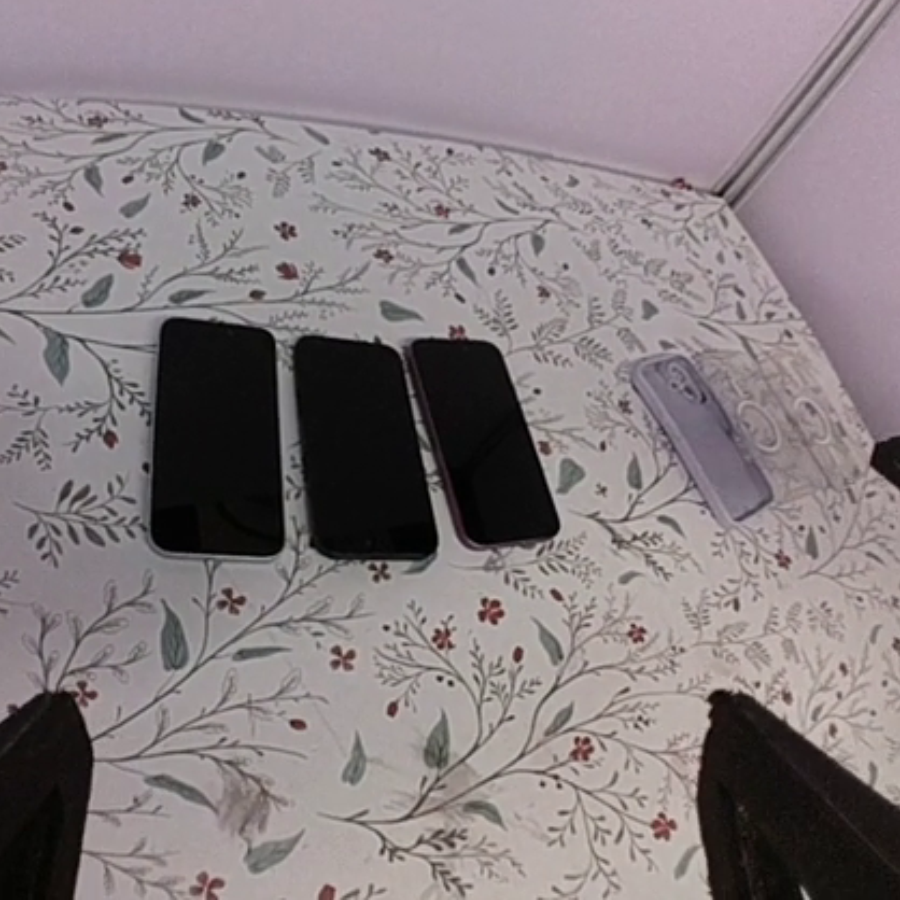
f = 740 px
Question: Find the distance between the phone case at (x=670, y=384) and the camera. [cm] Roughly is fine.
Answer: ~56 centimetres.

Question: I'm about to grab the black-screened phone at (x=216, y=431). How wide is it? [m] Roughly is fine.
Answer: ~0.07 metres.

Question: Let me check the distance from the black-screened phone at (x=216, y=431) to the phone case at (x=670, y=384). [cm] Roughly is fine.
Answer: ~36 centimetres.

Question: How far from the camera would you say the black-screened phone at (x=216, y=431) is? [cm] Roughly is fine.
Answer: ~39 centimetres.

